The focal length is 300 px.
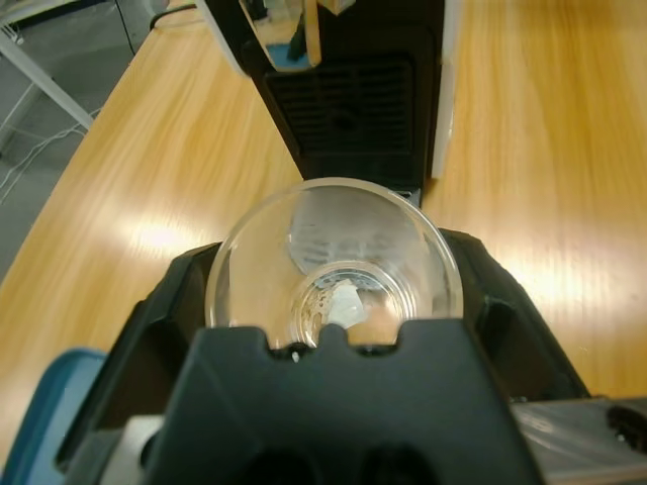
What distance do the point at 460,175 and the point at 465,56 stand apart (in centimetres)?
13.0

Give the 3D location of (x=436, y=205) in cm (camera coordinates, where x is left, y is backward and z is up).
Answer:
(-7.8, -21.9, 4.1)

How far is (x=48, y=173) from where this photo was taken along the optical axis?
5.588 feet

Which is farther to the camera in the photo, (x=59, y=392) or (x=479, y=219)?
(x=59, y=392)

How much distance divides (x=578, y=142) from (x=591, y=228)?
69mm

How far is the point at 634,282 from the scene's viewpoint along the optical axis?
6.72 inches

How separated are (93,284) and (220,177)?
0.150 metres

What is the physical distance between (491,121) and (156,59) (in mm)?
422

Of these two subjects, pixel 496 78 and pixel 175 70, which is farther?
pixel 175 70

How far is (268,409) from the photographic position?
0.045m

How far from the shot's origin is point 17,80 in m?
2.140

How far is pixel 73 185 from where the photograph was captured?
334 mm

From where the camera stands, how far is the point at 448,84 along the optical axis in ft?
0.478

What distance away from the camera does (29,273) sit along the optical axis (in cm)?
29.7

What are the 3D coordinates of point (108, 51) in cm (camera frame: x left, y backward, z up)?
(157.6, -208.5, 150.2)

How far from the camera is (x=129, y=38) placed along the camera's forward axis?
2.046 meters
